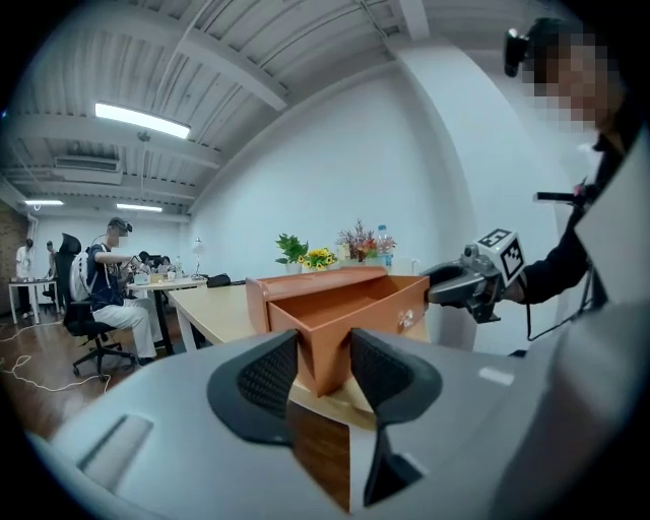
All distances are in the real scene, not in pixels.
From pixel (383, 242) to pixel (317, 194) it is 1.0 metres.
The depth of pixel (383, 242) is 0.6 metres.
The z-distance from the camera to pixel (305, 198) is 1.4 metres.
Pixel (380, 270) has a depth from the camera of 0.3 metres.
The distance of pixel (309, 219) from pixel (320, 173) is about 0.5 metres.
The depth of pixel (317, 194) is 1.3 metres.
Depth comparison of pixel (229, 230) and pixel (309, 219): the farther is pixel (229, 230).
From where the picture was taken, pixel (320, 173) is about 1.3 metres away.
